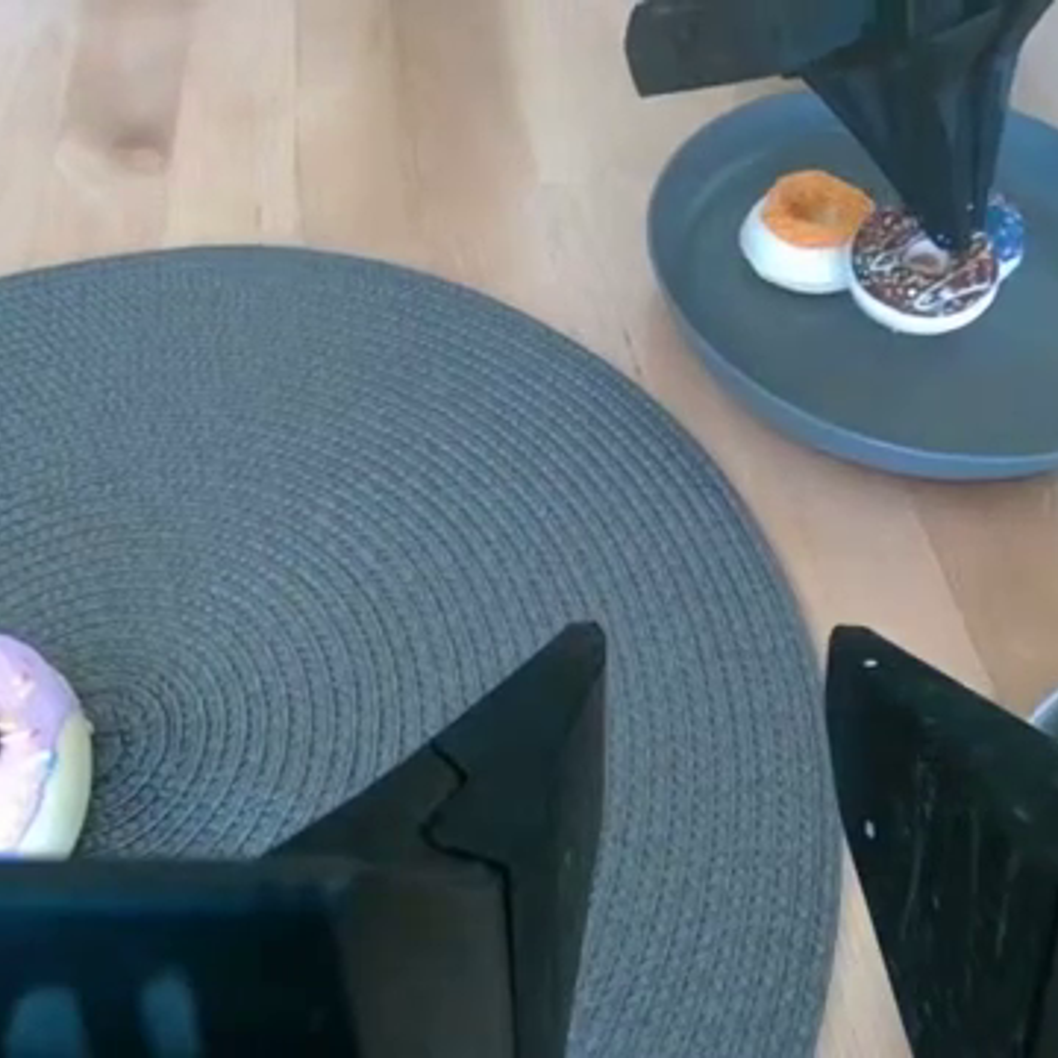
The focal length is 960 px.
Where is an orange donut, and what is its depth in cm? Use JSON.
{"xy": [815, 210], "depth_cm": 33.2}
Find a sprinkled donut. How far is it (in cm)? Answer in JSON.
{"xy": [918, 289], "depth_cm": 31.5}
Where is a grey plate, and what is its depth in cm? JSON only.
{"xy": [1003, 398], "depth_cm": 31.5}
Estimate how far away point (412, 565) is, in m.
0.27
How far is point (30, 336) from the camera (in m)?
0.32
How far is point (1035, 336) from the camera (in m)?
0.33
